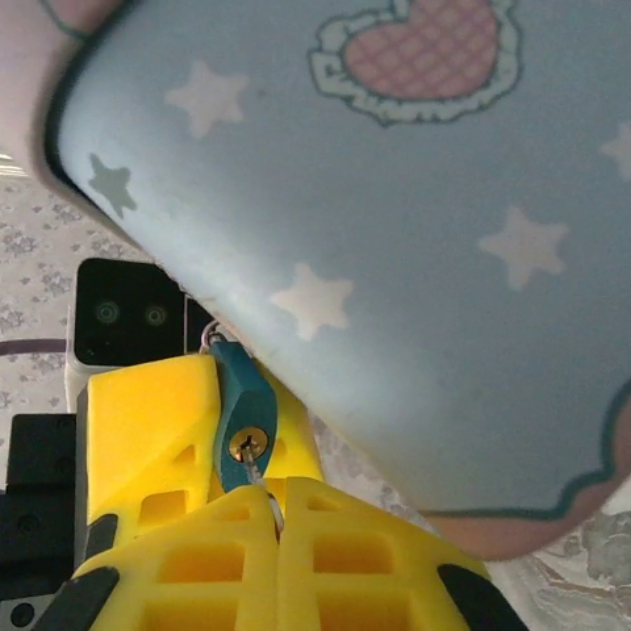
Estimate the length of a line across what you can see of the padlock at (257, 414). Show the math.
Real size: about 1.1 cm
Edge pixels: (221, 416), (277, 414)
Size in the image = sqrt((277 - 221)^2 + (416 - 414)^2) = 56 px
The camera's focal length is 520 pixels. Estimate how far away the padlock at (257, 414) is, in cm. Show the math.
Depth = focal length * real size / size in the image = 520 * 1.1 / 56 = 10.2 cm
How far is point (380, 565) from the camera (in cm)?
7.1
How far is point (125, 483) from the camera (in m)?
0.102
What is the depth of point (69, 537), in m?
0.150
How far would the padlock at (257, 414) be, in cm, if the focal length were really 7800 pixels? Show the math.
Depth = focal length * real size / size in the image = 7800 * 1.1 / 56 = 153.2 cm
